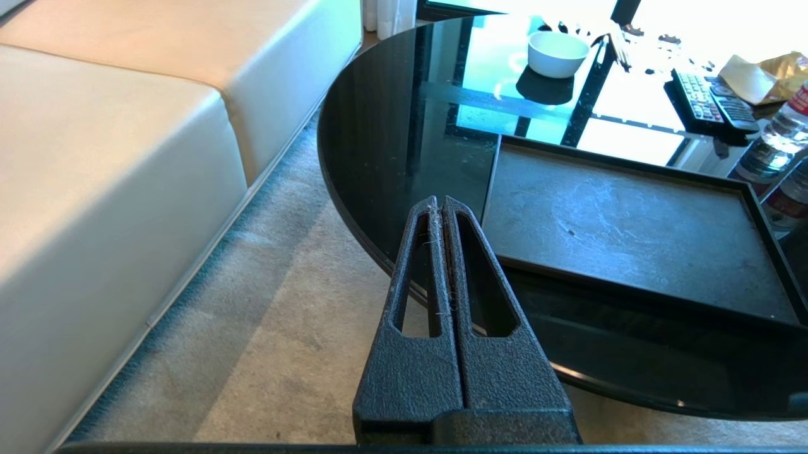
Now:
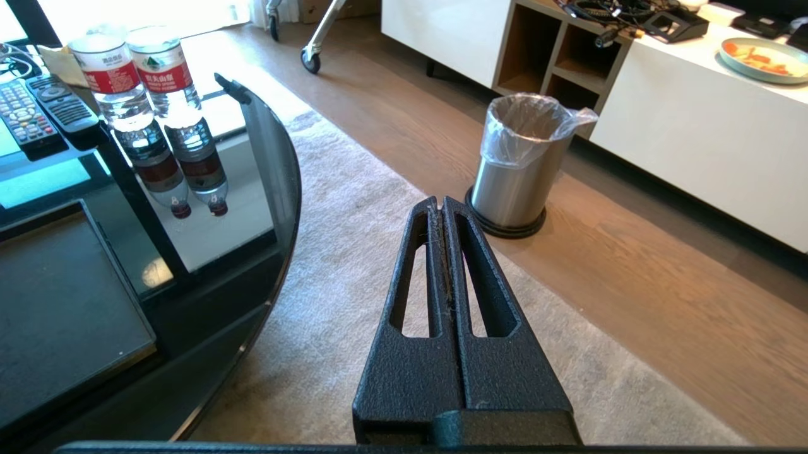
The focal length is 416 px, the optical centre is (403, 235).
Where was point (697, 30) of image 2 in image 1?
out of view
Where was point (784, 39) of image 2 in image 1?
out of view
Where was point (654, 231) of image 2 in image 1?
hidden
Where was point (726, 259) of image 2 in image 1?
out of view
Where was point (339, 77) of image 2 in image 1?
hidden
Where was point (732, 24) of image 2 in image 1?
out of view
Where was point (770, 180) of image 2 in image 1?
out of view
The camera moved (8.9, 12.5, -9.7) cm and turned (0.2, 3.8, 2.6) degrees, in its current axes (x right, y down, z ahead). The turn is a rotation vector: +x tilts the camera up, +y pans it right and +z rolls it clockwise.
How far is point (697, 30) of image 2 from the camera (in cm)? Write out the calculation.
In image 1: out of view, so can't triangulate
Depth by eye ~ 100.7 cm
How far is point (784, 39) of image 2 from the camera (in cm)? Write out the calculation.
In image 1: out of view, so can't triangulate
Depth by eye ~ 103.3 cm
